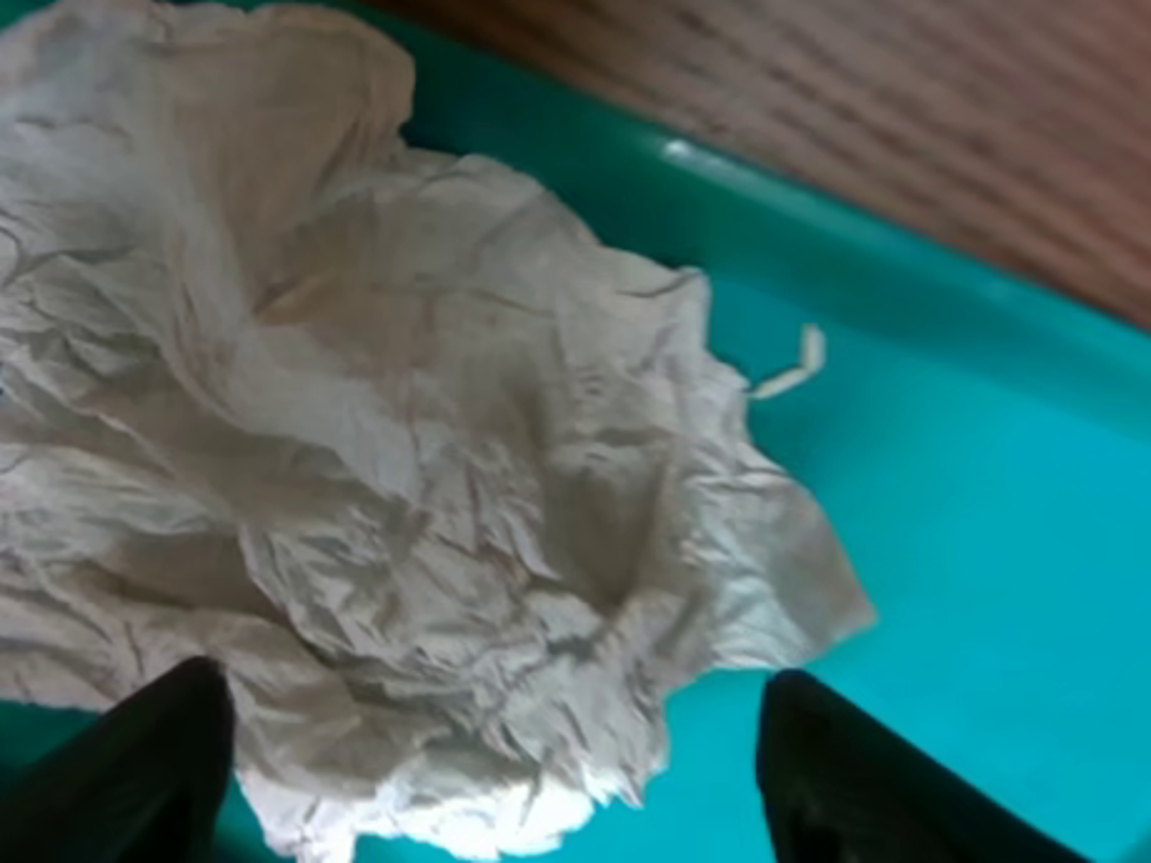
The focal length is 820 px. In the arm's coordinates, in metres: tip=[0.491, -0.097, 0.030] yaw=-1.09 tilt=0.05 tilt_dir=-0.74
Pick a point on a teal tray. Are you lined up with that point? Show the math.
Teal tray: pixel (1049, 466)
Where the gripper would land: (486, 624)
Error right in the image ≈ 0.080 m
Error up in the image ≈ 0.016 m
Image right, in the arm's axes = (cos(yaw), sin(yaw)) = (cos(-1.09), sin(-1.09)) = (0.462, -0.887)
Image up, in the arm's axes = (-sin(yaw), cos(yaw)) = (0.887, 0.462)
Move = error right · image right + error up · image up = 0.080 · (0.462, -0.887) + 0.016 · (0.887, 0.462) = (0.051, -0.064) m
Goal = tip + move = (0.491, -0.097) + (0.051, -0.064) = (0.542, -0.161) m
Distance to move = √(0.051² + (-0.064)²) = 0.082 m
Lined up (within 0.02 m)? 0.082 ≥ 0.02, so no
